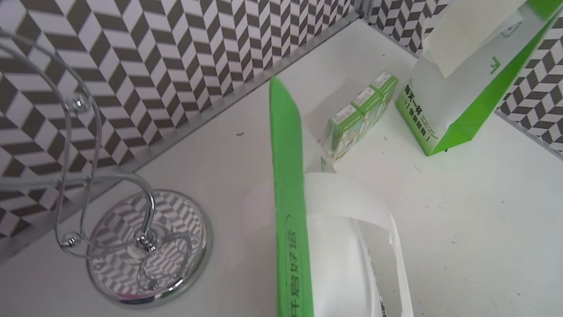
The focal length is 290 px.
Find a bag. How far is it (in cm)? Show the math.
Location: (494, 24)
Opposite edges: (435, 19), (516, 75)
Size in the image = sqrt((516 - 435)**2 + (75 - 19)**2) = 98 px
Real size ~ 12.1 cm
Depth = focal length * real size / size in the image = 290 * 12.1 / 98 = 35.8 cm
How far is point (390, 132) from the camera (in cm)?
50.8
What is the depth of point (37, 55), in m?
0.29
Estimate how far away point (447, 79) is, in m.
0.40
